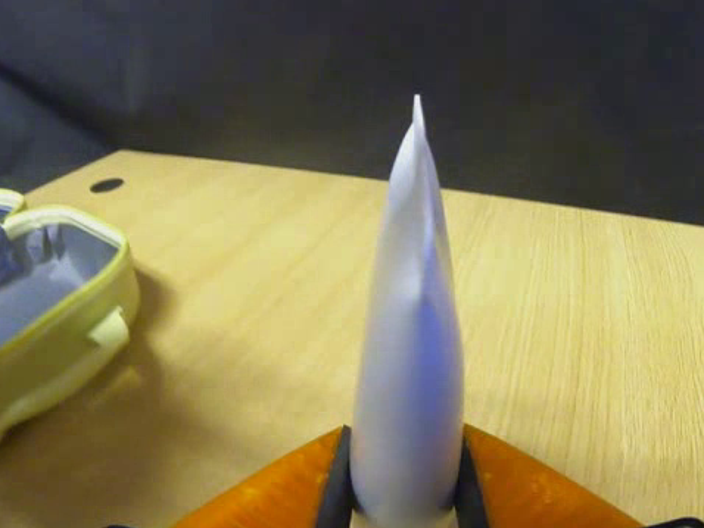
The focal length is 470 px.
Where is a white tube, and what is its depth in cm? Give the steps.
Position in the image: (405, 430)
Edges: (369, 322), (458, 329)
Size in the image = √((458 - 369)² + (329 - 322)²) = 89 px
Real size ≈ 2.1 cm
Distance = focal length · real size / size in the image = 470 · 2.1 / 89 = 11.1 cm
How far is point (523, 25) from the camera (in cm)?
41.2
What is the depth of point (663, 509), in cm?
18.9
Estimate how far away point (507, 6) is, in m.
0.403
